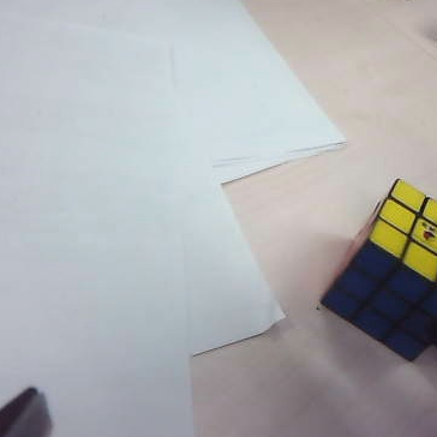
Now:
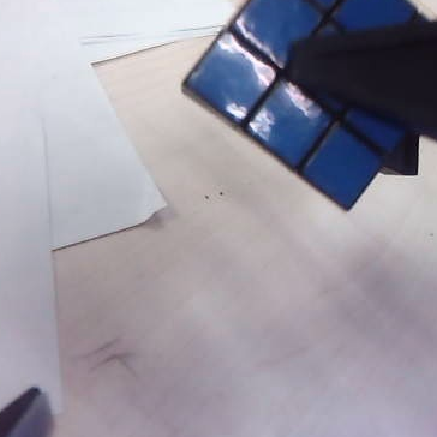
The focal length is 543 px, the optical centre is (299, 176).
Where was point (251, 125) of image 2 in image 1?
moved
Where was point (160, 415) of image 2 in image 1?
out of view
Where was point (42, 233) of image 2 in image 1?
[182, 340]
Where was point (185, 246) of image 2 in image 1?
[300, 357]
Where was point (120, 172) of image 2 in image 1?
[244, 284]
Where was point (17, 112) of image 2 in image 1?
[162, 228]
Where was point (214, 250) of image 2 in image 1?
[326, 362]
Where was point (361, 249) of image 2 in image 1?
out of view
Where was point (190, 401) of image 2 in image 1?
out of view
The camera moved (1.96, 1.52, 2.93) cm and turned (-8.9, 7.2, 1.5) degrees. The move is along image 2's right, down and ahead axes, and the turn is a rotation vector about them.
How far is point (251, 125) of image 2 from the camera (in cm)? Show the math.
Match in image 1: it moved, so can't triangulate
Depth ≈ 14.6 cm
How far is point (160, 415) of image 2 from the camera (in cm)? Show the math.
Match in image 1: out of view, so can't triangulate
Depth ≈ 20.1 cm
